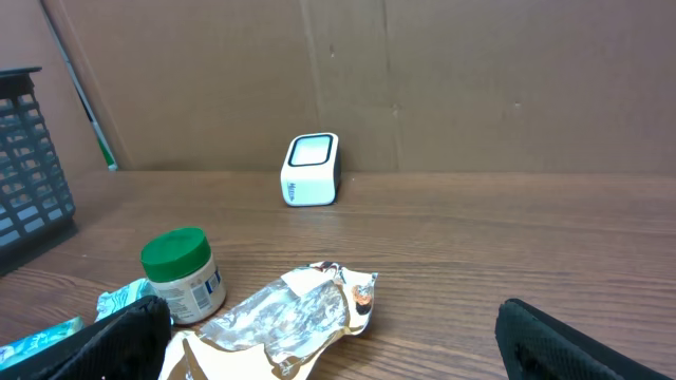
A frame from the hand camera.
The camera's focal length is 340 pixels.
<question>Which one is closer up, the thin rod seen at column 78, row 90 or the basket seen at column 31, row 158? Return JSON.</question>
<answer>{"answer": "basket"}</answer>
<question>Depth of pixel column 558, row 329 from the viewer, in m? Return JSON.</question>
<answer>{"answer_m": 0.072}</answer>
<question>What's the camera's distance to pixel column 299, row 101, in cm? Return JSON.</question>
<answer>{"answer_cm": 66.4}</answer>
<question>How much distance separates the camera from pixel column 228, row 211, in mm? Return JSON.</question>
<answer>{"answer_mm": 600}</answer>
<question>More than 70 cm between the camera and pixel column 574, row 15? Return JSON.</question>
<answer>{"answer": false}</answer>
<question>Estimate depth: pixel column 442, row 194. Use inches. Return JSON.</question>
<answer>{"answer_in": 21.0}</answer>
